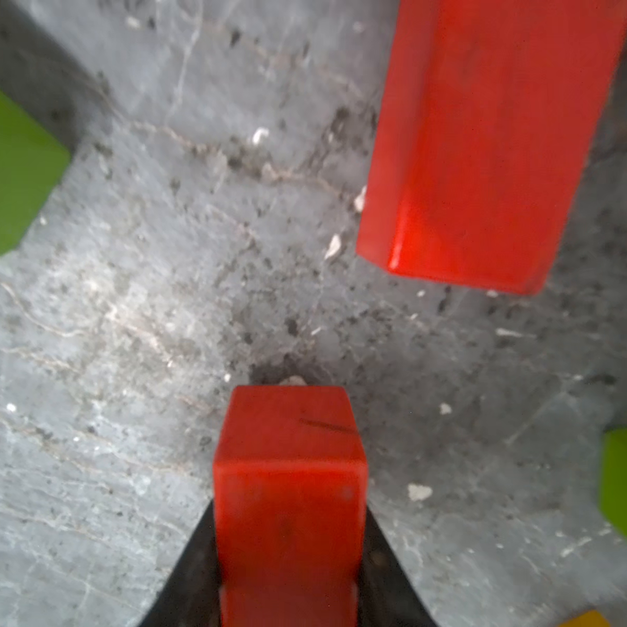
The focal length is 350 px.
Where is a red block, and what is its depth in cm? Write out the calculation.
Location: (289, 453)
Endpoints: (215, 506), (366, 506)
Span in the image = 366 - 215 = 151 px
True span ~ 2.9 cm
Depth = focal length * true span / span in the image = 350 * 2.9 / 151 = 6.7 cm
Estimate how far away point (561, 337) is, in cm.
9.7
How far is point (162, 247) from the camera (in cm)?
8.8
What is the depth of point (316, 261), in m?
0.090
